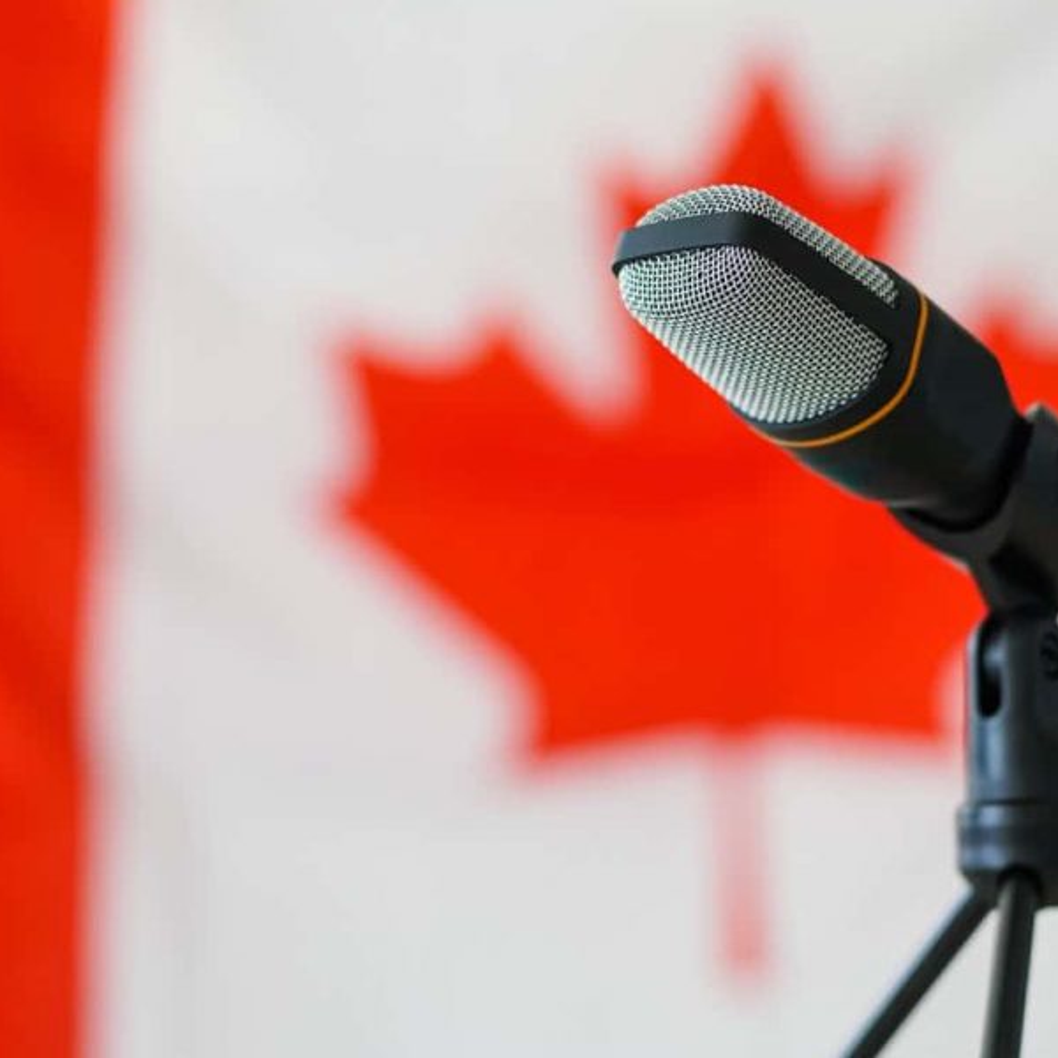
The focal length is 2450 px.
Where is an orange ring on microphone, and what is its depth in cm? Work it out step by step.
Pixel: (886, 404)
Opposite edges: (782, 447), (926, 305)
Size in pixels = √((926 - 782)² + (447 - 305)²) = 202 px
Actual size ≈ 5.1 cm
Distance from the camera = focal length × actual size / size in pixels = 2450 × 5.1 / 202 = 61.9 cm
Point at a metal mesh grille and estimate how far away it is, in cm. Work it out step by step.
Pixel: (757, 312)
Opposite edges: (640, 224), (870, 383)
Size in pixels = √((870 - 640)² + (383 - 224)²) = 280 px
Actual size ≈ 6.8 cm
Distance from the camera = focal length × actual size / size in pixels = 2450 × 6.8 / 280 = 59.5 cm
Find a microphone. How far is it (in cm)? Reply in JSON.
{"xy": [879, 392], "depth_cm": 61.3}
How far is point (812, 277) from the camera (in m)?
0.588
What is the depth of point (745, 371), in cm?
60.9
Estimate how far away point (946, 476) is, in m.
0.644
